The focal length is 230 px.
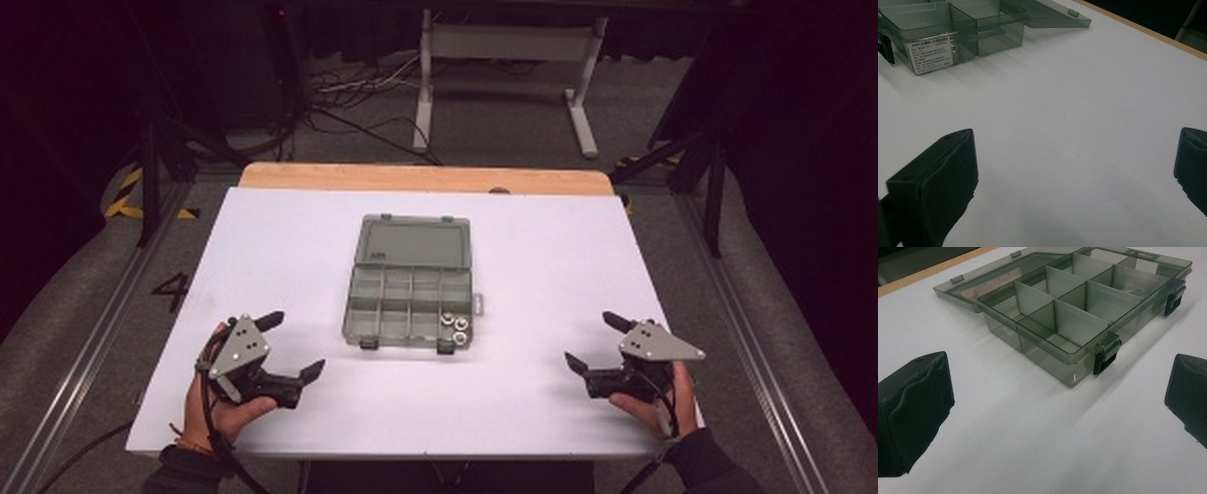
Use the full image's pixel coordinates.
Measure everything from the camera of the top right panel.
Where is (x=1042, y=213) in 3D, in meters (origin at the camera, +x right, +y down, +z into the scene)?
(0.000, 0.054, 0.135)

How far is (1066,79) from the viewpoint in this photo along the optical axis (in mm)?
241

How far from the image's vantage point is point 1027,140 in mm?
173

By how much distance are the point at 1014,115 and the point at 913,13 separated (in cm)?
14.0

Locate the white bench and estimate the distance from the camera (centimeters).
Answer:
(1086, 112), 20.7 centimeters

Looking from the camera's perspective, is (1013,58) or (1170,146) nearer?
(1170,146)

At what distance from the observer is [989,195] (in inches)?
5.45

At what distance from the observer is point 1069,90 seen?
0.23 metres

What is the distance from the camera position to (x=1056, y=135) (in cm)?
18.2

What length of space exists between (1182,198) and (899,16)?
0.921ft

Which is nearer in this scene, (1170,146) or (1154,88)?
(1170,146)

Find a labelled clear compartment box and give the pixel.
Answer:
(940, 30)

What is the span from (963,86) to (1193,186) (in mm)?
188

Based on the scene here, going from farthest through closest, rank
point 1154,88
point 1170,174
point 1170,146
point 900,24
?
point 1154,88 > point 900,24 > point 1170,146 > point 1170,174

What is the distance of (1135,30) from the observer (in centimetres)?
38.4

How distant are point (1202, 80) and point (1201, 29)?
55.48 inches

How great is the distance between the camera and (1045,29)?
327 mm

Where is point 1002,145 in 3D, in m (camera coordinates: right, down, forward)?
(-0.029, 0.016, 0.166)

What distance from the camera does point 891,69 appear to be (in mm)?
211
